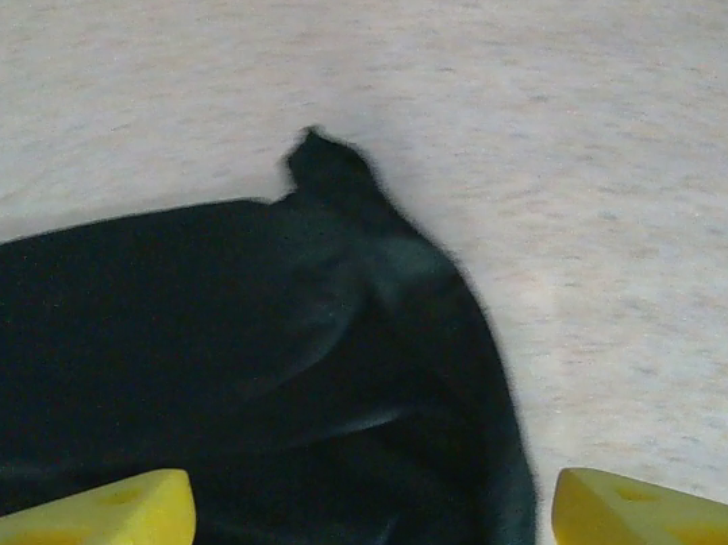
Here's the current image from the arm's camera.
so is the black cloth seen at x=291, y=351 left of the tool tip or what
Yes
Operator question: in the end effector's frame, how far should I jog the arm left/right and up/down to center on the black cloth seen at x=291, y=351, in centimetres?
Left: 4.0 centimetres, down: 7.2 centimetres
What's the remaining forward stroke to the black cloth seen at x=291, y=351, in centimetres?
About 16.4 centimetres
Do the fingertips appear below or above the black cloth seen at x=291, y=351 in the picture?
Below
